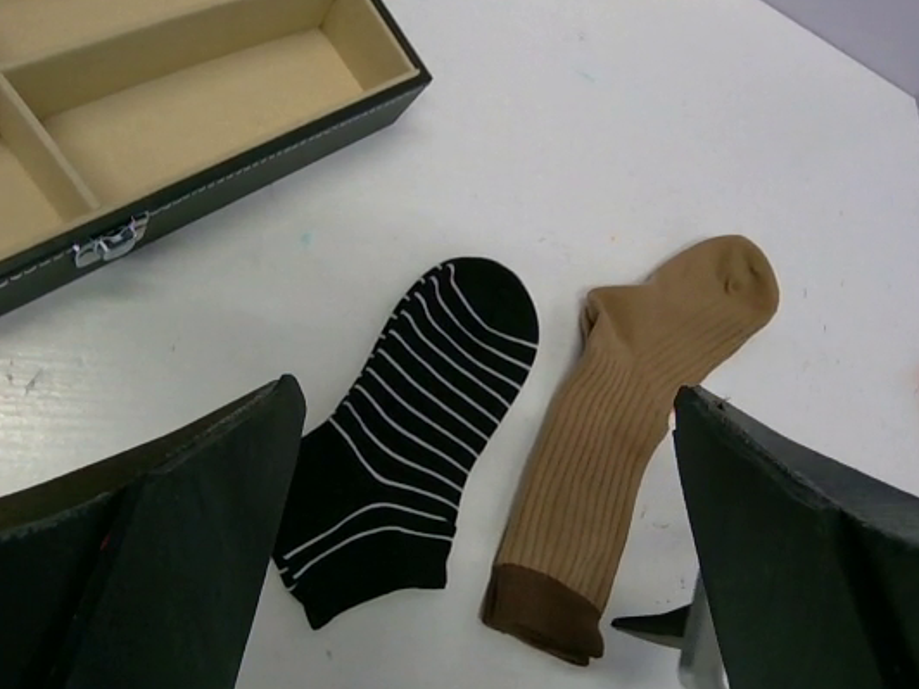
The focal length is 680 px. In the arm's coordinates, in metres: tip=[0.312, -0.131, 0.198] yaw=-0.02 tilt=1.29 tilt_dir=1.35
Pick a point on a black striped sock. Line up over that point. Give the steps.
Black striped sock: pixel (382, 472)
Going straight down, the gripper lands at: (256, 471)
Offset right in the picture ≈ 0.057 m
Offset up in the picture ≈ 0.005 m
Picture right, in the arm's axes = (cos(yaw), sin(yaw)) = (cos(-0.02), sin(-0.02)) = (1.000, -0.020)
Picture up, in the arm's axes = (-sin(yaw), cos(yaw)) = (0.020, 1.000)
Move = offset right × picture right + offset up × picture up = 0.057 × (1.000, -0.020) + 0.005 × (0.020, 1.000) = (0.057, 0.004) m
Goal = tip + move = (0.312, -0.131) + (0.057, 0.004) = (0.369, -0.127) m
Length of the move = √(0.057² + 0.004²) = 0.057 m
Lined up to begin with (within 0.02 m)? 0.057 ≥ 0.02, so no
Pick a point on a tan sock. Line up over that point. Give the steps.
Tan sock: pixel (659, 334)
Going straight down, the gripper lands at: (256, 471)
Offset right in the picture ≈ 0.238 m
Offset up in the picture ≈ 0.107 m
Picture right, in the arm's axes = (cos(yaw), sin(yaw)) = (cos(-0.02), sin(-0.02)) = (1.000, -0.020)
Picture up, in the arm's axes = (-sin(yaw), cos(yaw)) = (0.020, 1.000)
Move = offset right × picture right + offset up × picture up = 0.238 × (1.000, -0.020) + 0.107 × (0.020, 1.000) = (0.240, 0.102) m
Goal = tip + move = (0.312, -0.131) + (0.240, 0.102) = (0.552, -0.029) m
Length of the move = √(0.240² + 0.102²) = 0.261 m
Lined up to begin with (within 0.02 m)? 0.261 ≥ 0.02, so no
